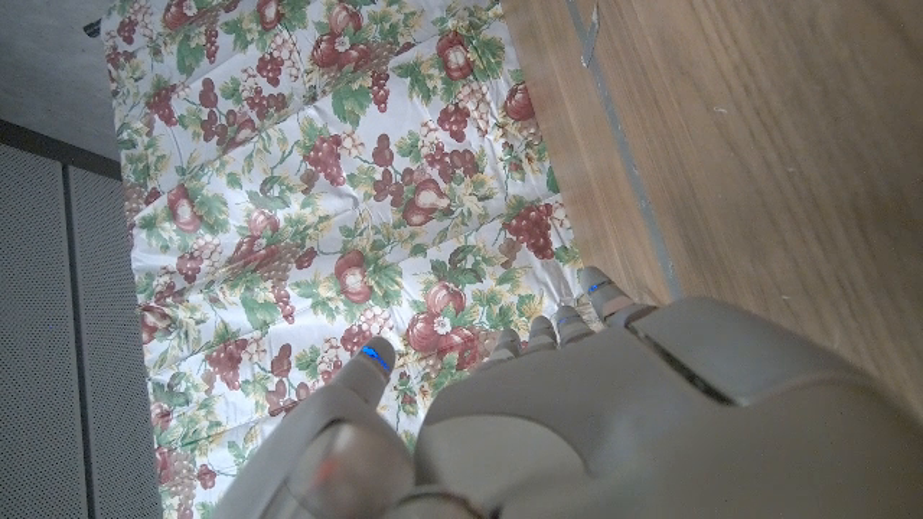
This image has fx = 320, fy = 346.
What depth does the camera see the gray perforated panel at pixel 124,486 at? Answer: 904 mm
